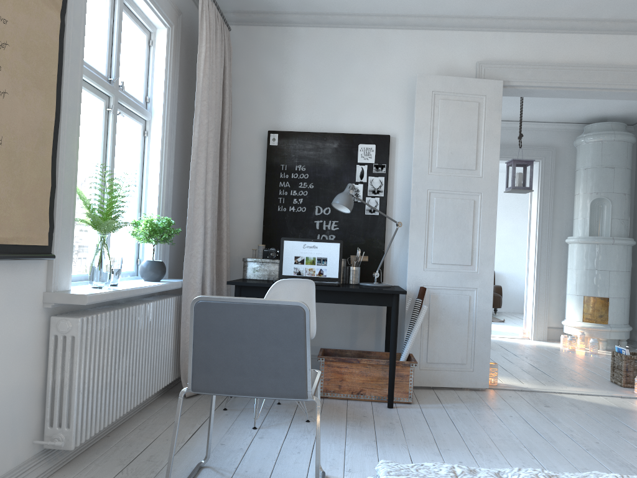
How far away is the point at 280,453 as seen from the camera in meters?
2.64

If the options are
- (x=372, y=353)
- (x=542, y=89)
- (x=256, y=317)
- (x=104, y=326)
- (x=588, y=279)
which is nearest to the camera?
(x=256, y=317)

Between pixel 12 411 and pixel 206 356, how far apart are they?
79 cm

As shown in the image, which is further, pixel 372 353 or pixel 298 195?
pixel 298 195

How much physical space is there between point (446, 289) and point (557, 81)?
179cm

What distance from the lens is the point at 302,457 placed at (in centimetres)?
261

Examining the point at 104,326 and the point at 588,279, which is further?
the point at 588,279

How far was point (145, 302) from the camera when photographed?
301 centimetres

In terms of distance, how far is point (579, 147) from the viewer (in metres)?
6.88

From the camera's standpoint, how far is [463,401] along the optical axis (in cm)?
382

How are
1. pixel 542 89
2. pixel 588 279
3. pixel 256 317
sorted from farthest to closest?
1. pixel 588 279
2. pixel 542 89
3. pixel 256 317

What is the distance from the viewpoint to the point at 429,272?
4109 mm

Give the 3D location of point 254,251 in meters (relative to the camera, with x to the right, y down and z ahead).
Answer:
(-0.48, 0.02, 4.10)

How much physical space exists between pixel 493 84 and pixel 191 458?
131 inches

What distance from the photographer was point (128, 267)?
3391 millimetres

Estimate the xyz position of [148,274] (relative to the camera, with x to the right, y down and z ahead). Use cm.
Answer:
(-99, 15, 322)

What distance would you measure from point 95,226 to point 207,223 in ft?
3.69

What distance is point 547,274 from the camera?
7.11m

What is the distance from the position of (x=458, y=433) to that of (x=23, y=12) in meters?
2.85

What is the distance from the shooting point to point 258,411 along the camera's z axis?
3319 millimetres

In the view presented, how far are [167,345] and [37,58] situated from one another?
1.87 m

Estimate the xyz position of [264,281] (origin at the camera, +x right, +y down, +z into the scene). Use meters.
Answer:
(-0.37, 0.22, 3.78)

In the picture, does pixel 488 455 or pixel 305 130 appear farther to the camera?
pixel 305 130
